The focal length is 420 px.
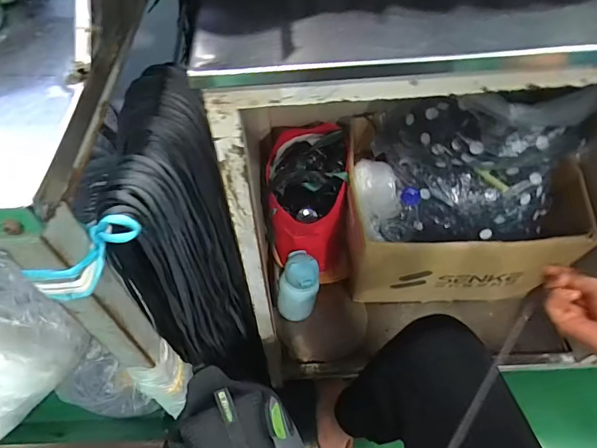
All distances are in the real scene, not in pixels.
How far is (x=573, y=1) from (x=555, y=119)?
12.74 inches

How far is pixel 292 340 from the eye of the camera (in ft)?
2.954

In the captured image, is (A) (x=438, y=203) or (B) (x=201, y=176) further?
(A) (x=438, y=203)

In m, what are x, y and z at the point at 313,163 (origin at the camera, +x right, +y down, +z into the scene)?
(0.028, -0.119, 0.828)

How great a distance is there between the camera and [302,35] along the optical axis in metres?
0.308

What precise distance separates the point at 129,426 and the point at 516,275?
877 mm

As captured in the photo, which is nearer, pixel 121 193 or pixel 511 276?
pixel 121 193

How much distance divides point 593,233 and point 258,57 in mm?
685

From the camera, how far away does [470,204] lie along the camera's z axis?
73.0 cm

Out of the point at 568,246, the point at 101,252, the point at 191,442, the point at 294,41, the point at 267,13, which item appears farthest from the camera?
the point at 568,246

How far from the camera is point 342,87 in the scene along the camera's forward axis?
0.307 meters

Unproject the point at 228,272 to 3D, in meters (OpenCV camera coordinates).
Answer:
(-0.096, 0.066, 0.564)

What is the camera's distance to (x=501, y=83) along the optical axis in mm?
309

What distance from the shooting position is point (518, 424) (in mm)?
476

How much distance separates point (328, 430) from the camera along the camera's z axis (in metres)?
0.817

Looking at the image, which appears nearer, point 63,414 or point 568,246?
point 568,246

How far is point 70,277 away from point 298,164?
0.597 m

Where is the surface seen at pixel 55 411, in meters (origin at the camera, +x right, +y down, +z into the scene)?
(-0.537, 0.415, 0.893)

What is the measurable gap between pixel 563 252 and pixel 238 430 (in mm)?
638

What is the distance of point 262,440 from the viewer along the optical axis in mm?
420

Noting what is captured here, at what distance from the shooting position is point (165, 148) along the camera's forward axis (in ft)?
1.308

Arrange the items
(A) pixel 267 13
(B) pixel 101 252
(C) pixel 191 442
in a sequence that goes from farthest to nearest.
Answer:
(C) pixel 191 442 → (A) pixel 267 13 → (B) pixel 101 252

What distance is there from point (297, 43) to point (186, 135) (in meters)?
0.167
